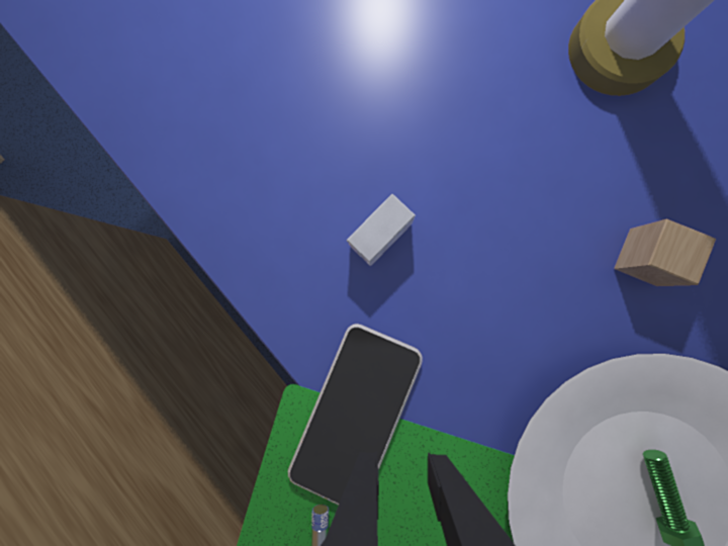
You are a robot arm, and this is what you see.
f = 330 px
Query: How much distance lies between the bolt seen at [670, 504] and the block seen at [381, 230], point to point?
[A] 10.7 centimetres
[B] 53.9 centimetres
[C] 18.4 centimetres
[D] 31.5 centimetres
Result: [D]
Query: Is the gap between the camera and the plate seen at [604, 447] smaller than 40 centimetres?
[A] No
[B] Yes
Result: [B]
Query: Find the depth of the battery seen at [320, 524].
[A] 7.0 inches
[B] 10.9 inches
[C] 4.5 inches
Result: [B]
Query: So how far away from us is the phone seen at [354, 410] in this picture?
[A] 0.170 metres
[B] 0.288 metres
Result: [B]
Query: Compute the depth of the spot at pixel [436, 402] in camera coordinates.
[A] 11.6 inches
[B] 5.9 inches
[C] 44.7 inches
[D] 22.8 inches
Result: [A]
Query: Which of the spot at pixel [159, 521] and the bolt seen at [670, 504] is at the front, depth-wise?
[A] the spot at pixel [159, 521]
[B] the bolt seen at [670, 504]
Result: [B]
